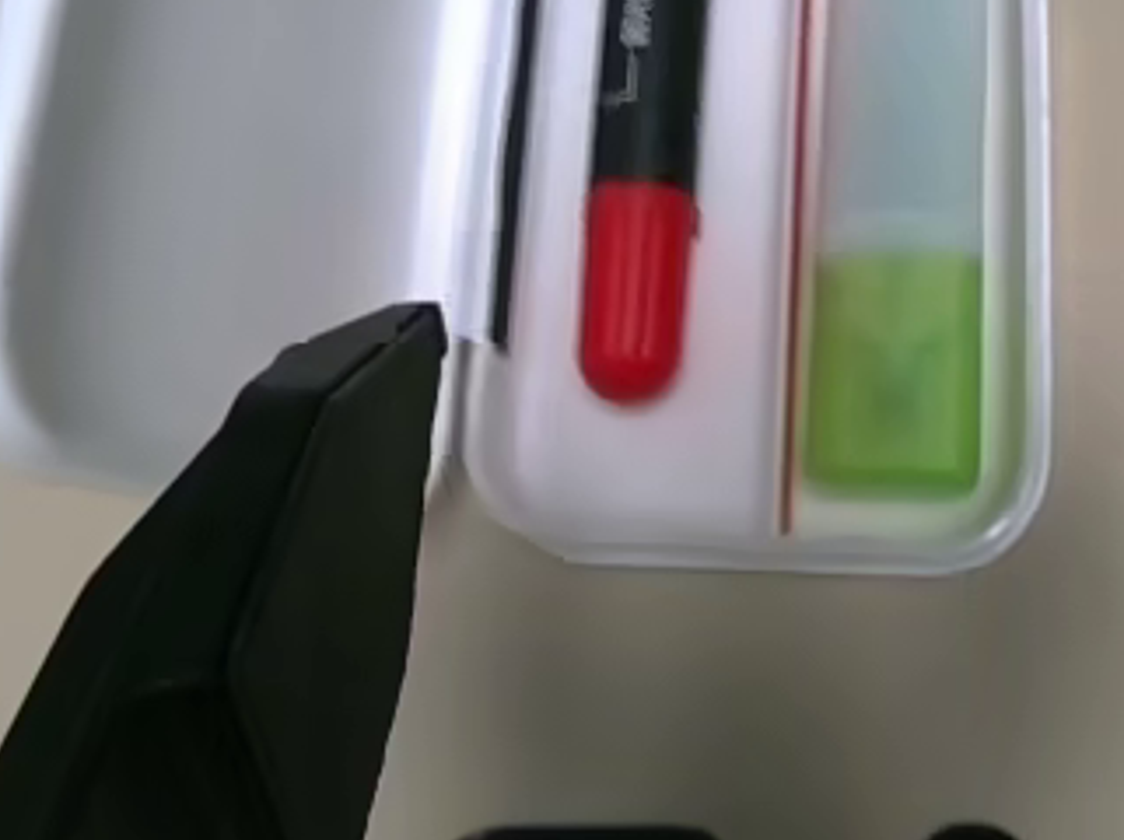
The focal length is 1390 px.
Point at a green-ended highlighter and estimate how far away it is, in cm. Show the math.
Pixel: (891, 418)
Opposite edges: (825, 154), (982, 160)
Size in pixels = √((982 − 825)² + (160 − 154)²) = 157 px
Real size ≈ 2.5 cm
Distance from the camera = focal length × real size ÷ size in pixels = 1390 × 2.5 ÷ 157 = 22.1 cm
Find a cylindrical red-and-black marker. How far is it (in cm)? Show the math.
Pixel: (642, 218)
Opposite edges: (604, 42), (702, 51)
Size in pixels = √((702 − 604)² + (51 − 42)²) = 98 px
Real size ≈ 1.6 cm
Distance from the camera = focal length × real size ÷ size in pixels = 1390 × 1.6 ÷ 98 = 22.7 cm
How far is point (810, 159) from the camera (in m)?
0.223
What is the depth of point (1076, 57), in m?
0.224
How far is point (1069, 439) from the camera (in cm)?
20.6
